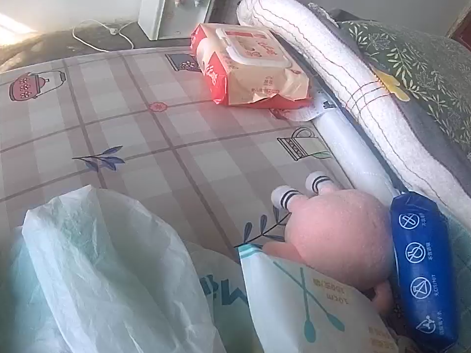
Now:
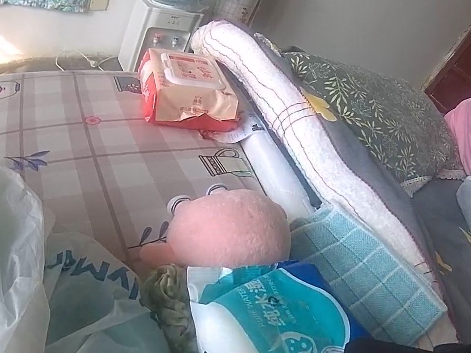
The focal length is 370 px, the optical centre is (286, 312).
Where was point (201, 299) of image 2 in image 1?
moved
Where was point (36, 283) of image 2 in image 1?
[212, 329]
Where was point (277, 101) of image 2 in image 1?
[349, 80]
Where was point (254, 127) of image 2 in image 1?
[325, 104]
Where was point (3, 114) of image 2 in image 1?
[56, 109]
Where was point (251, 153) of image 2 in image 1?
[326, 132]
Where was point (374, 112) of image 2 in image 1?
[437, 85]
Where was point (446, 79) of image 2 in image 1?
out of view
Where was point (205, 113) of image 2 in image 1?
[277, 94]
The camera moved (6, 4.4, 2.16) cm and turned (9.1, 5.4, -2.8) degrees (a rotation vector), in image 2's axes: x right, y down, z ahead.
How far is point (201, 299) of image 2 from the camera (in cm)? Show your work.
Same point in image 1: it moved, so can't triangulate
Depth by eye ≈ 18.3 cm
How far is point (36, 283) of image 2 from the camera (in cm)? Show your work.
Same point in image 1: (212, 329)
Lens distortion: too large to triangulate
Depth by eye ≈ 13.3 cm
